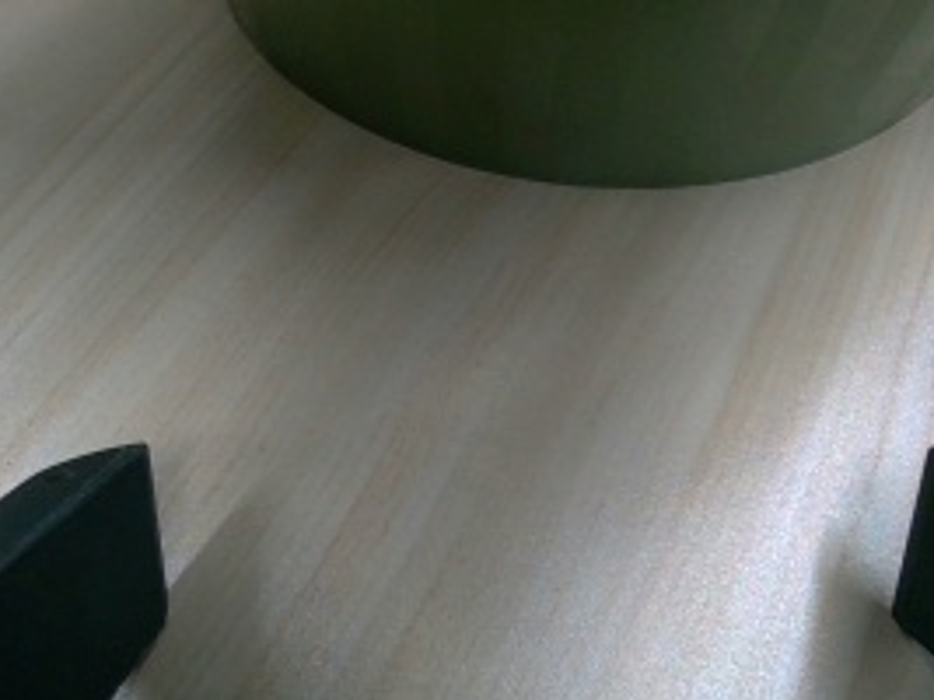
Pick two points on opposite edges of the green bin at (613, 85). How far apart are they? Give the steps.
Real size ≈ 11.2 cm
Edges: (306, 94), (932, 94)
Size in the image = 932 - 306 = 626 px
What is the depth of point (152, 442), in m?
0.11
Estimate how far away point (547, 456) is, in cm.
10.9
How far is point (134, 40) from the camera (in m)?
0.15
